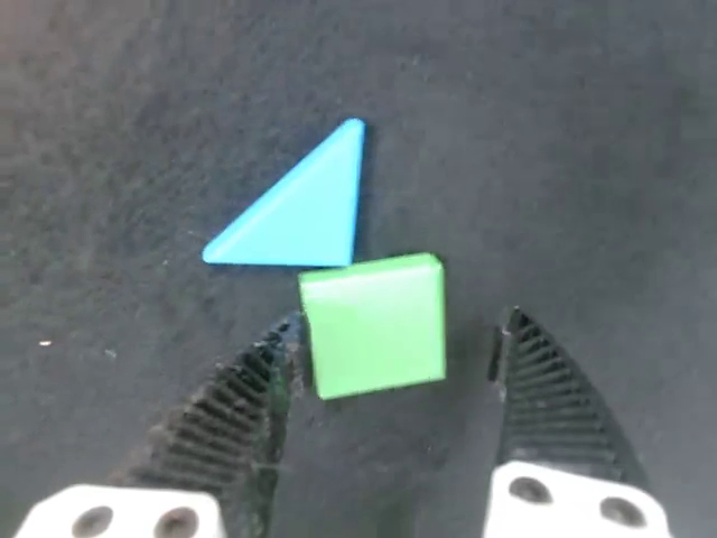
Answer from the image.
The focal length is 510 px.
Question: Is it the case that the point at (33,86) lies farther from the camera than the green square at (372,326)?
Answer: No.

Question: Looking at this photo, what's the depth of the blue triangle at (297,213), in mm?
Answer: Around 119 mm.

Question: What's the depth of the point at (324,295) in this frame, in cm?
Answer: I'd estimate 12.8 cm.

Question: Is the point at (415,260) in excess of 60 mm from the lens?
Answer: Yes.

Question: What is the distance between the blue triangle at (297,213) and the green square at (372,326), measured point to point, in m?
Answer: Approximately 0.037 m.

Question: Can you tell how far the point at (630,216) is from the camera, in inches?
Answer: Roughly 5.7 in from the viewpoint.

